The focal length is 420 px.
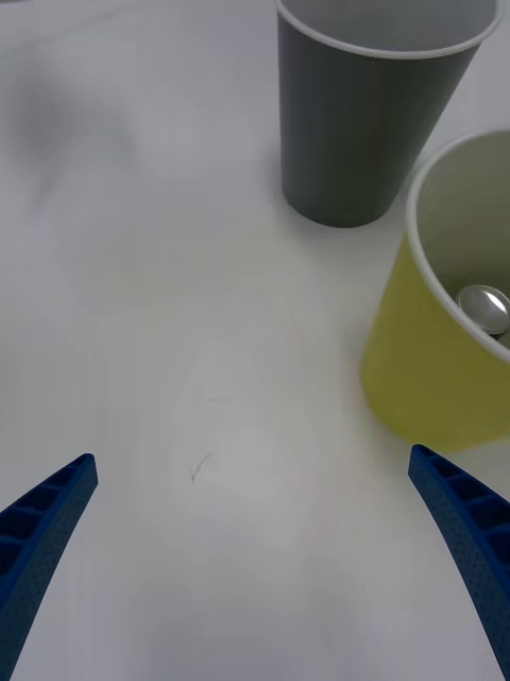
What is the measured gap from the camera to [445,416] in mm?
320

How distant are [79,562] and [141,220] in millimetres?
389

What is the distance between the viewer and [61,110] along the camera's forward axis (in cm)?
62.1

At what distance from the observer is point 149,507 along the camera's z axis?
0.382 m

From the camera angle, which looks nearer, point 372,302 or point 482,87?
point 372,302

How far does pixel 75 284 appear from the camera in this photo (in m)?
0.486

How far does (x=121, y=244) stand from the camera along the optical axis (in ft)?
1.690

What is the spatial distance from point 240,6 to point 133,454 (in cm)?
83.4

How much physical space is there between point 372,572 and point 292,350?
0.226 meters

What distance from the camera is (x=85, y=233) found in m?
0.520

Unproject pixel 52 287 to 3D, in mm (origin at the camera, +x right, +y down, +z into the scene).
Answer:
(-230, -65, 483)

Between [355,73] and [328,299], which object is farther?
[328,299]

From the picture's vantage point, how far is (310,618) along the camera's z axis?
34.9cm

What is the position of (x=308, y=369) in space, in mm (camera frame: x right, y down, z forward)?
(63, 28, 453)

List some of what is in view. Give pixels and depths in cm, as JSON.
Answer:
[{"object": "cup", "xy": [436, 362], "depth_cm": 27.1}]

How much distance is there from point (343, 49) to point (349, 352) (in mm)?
282

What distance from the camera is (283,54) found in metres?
0.394
